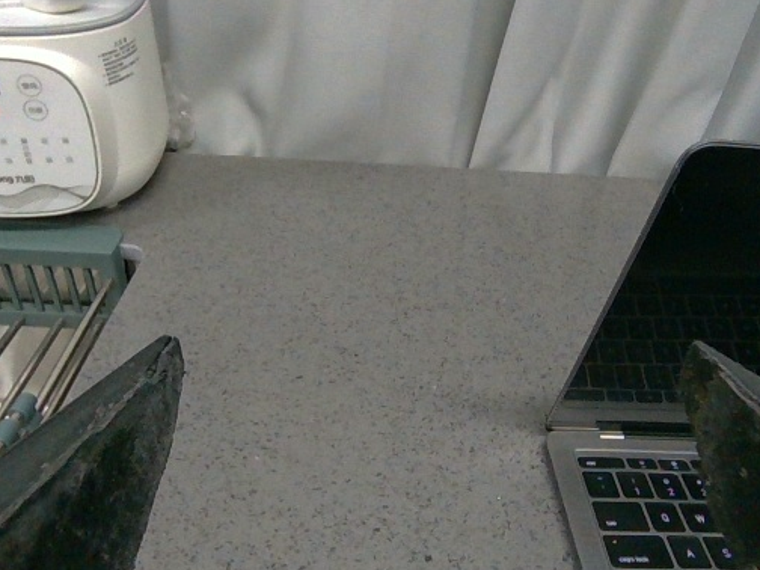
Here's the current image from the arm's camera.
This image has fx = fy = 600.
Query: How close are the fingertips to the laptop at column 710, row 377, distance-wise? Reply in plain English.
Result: From the end effector fingertips to the laptop at column 710, row 377 it is 0.043 meters.
